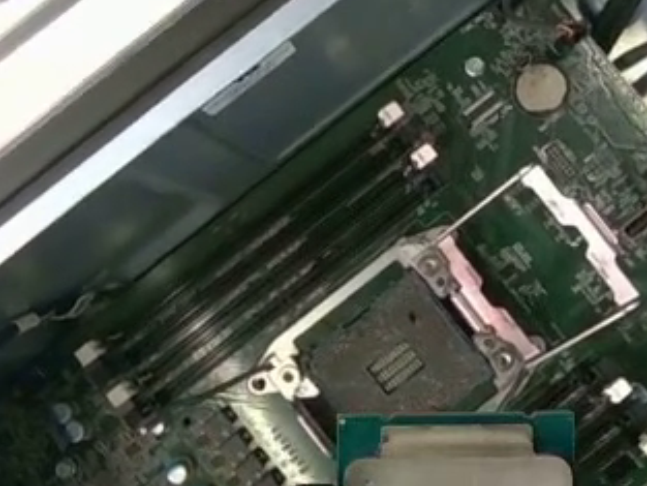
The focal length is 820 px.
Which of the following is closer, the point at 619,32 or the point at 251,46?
the point at 251,46

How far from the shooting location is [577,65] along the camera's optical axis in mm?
319

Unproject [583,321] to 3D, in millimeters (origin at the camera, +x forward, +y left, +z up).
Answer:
(317, -103, -31)

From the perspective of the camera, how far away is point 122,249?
0.310 meters

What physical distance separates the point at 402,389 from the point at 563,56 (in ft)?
0.483

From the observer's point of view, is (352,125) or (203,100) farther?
(352,125)

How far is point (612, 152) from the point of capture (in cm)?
31.7

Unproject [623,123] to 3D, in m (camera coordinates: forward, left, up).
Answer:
(0.317, -0.120, 0.048)

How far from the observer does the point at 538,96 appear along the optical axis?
1.034 ft

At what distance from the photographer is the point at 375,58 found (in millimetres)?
296

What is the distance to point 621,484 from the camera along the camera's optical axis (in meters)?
0.288

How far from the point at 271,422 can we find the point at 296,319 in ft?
0.137

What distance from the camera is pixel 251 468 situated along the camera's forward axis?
0.325 m

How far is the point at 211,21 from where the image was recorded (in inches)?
7.22

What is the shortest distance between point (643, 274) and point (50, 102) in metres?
0.262

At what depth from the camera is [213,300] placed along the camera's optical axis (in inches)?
13.13

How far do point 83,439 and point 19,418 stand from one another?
28 mm

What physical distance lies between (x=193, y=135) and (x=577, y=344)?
17.4cm

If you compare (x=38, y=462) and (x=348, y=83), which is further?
(x=38, y=462)

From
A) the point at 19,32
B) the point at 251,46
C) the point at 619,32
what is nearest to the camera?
the point at 251,46

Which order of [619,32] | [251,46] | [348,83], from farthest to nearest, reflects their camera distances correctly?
[619,32], [348,83], [251,46]

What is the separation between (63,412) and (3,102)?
0.139 m

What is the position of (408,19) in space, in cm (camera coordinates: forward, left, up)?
(27.5, -2.9, 7.6)
